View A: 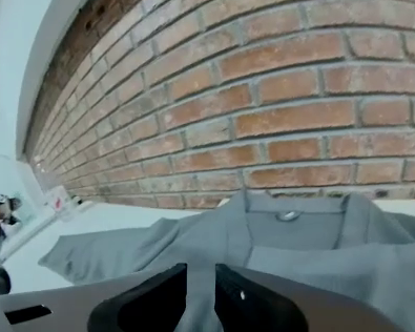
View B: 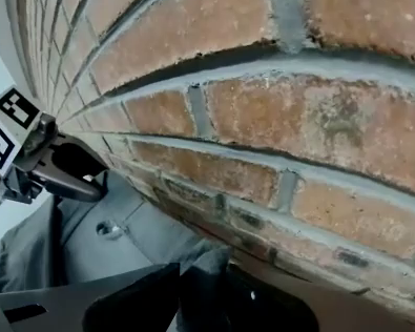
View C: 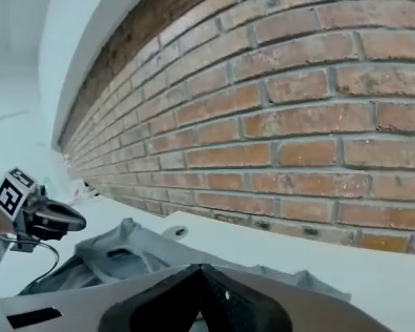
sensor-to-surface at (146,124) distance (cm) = 51.1
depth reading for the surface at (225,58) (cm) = 31.0
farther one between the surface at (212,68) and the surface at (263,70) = surface at (212,68)
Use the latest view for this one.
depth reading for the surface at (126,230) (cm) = 39.0
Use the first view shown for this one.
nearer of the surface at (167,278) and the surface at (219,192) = surface at (167,278)
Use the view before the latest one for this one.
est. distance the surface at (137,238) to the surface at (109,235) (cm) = 4.0
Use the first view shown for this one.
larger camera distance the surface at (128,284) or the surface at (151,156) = surface at (151,156)
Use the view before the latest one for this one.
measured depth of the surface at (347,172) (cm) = 7.3
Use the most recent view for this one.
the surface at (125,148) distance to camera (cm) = 63.9
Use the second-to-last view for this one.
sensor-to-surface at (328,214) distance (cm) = 9.5
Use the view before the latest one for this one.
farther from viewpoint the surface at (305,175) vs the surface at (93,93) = surface at (93,93)
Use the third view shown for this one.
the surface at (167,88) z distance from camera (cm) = 42.0
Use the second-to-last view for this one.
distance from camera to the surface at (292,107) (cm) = 7.7
